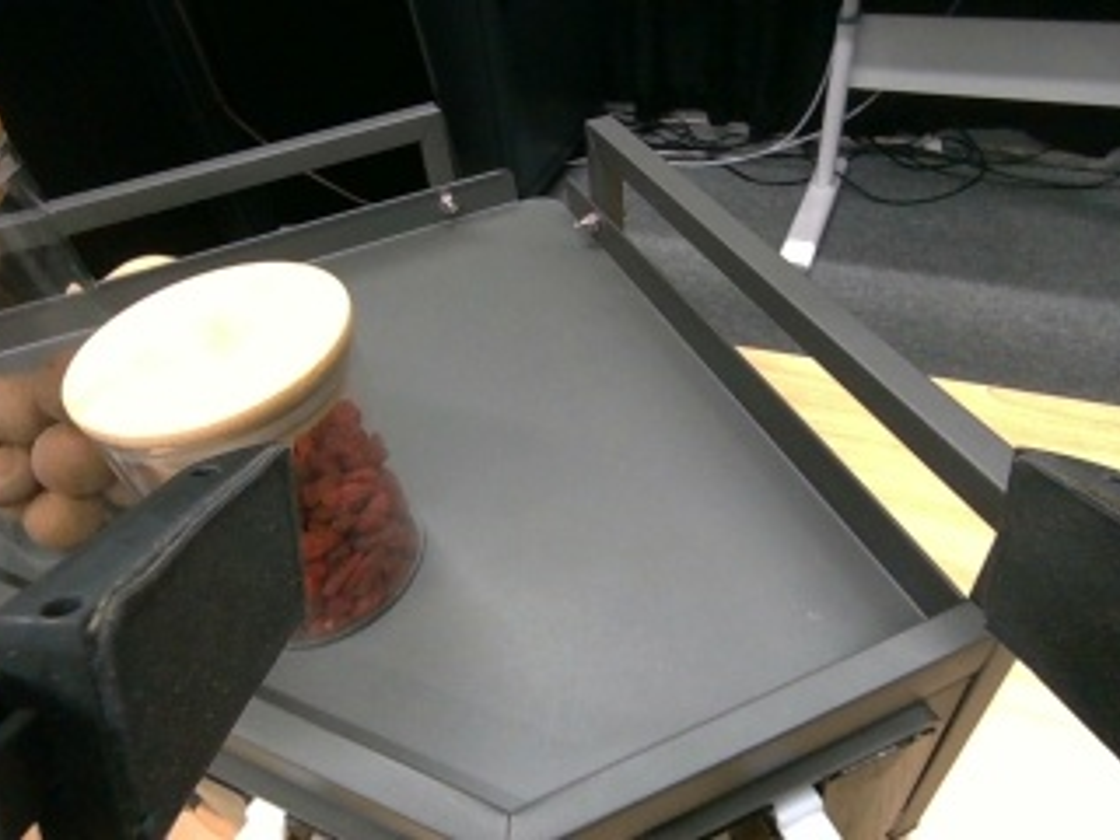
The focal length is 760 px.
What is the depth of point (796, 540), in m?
0.225
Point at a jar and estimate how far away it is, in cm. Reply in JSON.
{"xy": [218, 372], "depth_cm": 16.8}
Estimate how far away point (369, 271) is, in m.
0.361
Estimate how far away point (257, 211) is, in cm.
154.5
